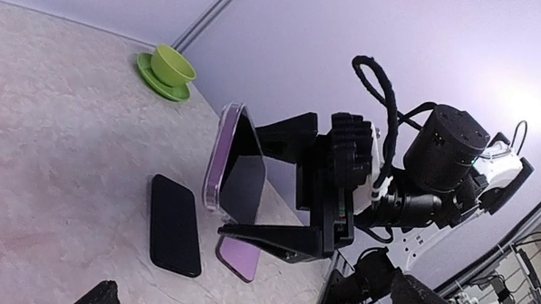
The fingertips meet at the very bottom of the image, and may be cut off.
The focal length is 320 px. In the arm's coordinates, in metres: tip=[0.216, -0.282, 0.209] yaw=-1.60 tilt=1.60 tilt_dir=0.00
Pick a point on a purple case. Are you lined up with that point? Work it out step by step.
Purple case: pixel (237, 261)
Where the gripper would land if lowered vertically: below the image
Offset right in the image ≈ 0.164 m
Offset up in the image ≈ 0.273 m
Image right, in the arm's axes = (cos(yaw), sin(yaw)) = (cos(-1.60), sin(-1.60)) = (-0.029, -1.000)
Image up, in the arm's axes = (-sin(yaw), cos(yaw)) = (1.000, -0.029)
Move = offset right × image right + offset up × image up = 0.164 × (-0.029, -1.000) + 0.273 × (1.000, -0.029) = (0.268, -0.172) m
Target = tip + move = (0.216, -0.282) + (0.268, -0.172) = (0.484, -0.454) m
Length of the move = √(0.268² + (-0.172)²) = 0.318 m
Lined up (within 0.02 m)? 0.318 ≥ 0.02, so no
